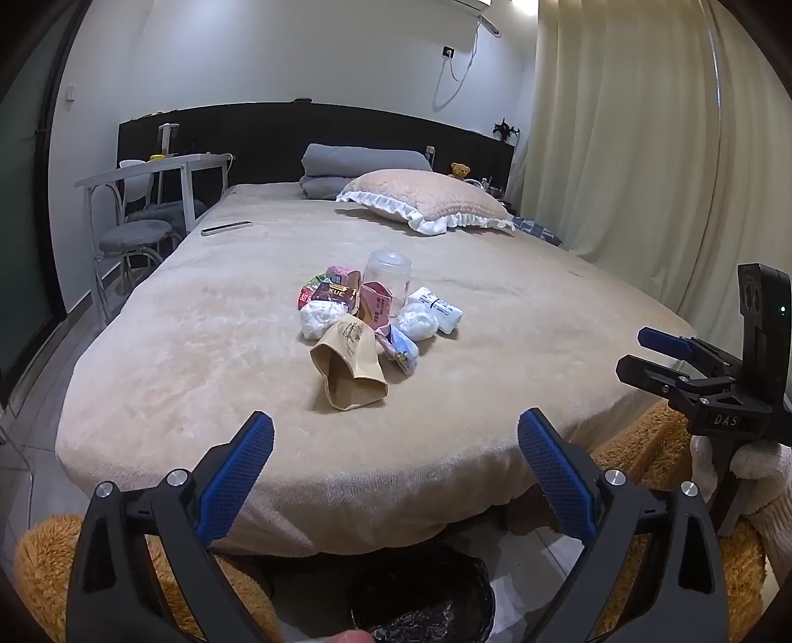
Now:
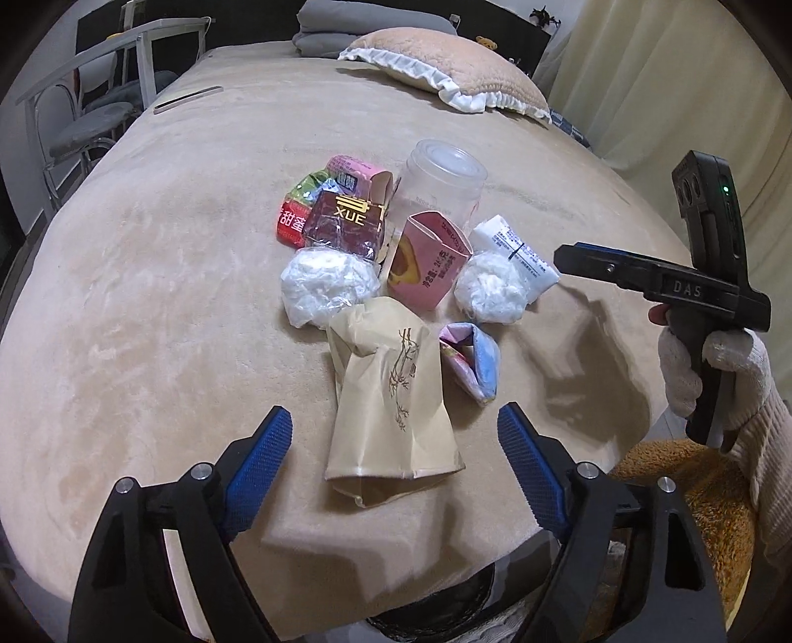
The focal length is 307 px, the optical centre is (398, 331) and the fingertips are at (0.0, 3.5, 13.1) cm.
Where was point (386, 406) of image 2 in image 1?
[341, 343]
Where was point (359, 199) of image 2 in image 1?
[342, 285]
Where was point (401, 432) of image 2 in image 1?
[349, 357]
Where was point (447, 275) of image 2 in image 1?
[384, 311]
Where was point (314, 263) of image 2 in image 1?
[315, 304]
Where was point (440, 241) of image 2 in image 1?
[376, 293]
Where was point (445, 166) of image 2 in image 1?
[385, 262]
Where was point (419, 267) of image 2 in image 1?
[370, 311]
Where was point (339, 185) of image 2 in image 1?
[332, 281]
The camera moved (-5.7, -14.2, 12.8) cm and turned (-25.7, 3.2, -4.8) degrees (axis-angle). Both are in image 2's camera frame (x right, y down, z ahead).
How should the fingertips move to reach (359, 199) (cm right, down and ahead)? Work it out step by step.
Match in image 1: (342, 285)
Lens distortion: too large to triangulate
Estimated depth: about 21.0 cm
Right of the camera: about -2.9 cm
Down from the camera: about -9.7 cm
From the fingertips = (right, down, depth) - fingertips = (-2.9, -9.7, 21.0) - (0.0, 3.5, 13.1) = (-2.9, -13.2, 7.9) cm
Between the fingers? no
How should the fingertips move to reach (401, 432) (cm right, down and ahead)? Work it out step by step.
Match in image 1: (349, 357)
Lens distortion: small
With the camera's turn undone = (349, 357) rotated by (25.7, -3.2, 4.8) degrees = (331, 208)
Disparity in y = 208 - 432 = -224 px
Pixels from centre = 208 - 331 = -123 px
Depth = (focal length * move down - pixels from centre * move ahead) / disparity = (307 * (-14.2) - (-123) * 12.8) / (-224) = (-4359.4 - (-1574.4)) / (-224) = -2785 / (-224) = 12.4 cm
Right of the camera: about 0.1 cm
Down from the camera: about 4.3 cm
From the fingertips = (right, down, depth) - fingertips = (0.1, 4.3, 12.4) - (0.0, 3.5, 13.1) = (0.1, 0.8, -0.7) cm
Between the fingers? yes
